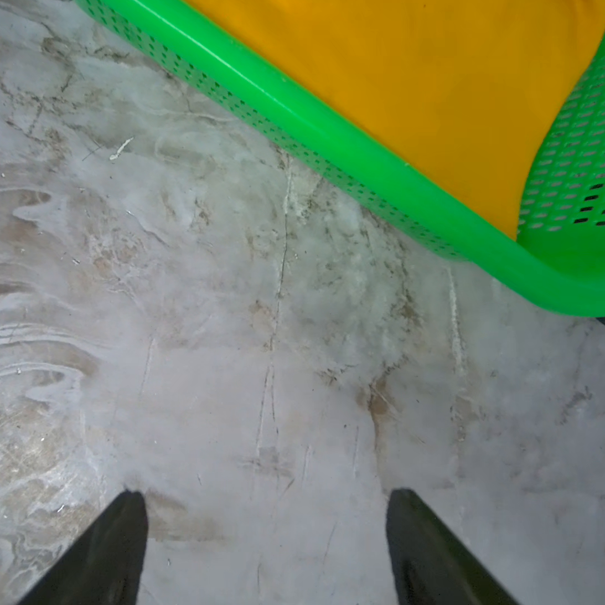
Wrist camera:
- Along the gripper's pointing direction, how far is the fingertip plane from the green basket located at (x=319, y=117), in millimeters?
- 90 mm
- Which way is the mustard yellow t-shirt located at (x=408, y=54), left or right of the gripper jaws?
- right
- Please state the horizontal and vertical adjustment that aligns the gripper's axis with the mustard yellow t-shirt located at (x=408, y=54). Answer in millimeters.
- 66 mm to the right and 106 mm up
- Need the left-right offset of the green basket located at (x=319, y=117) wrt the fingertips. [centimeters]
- 1.7 cm to the right
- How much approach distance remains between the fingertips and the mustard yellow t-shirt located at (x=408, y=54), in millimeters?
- 152 mm
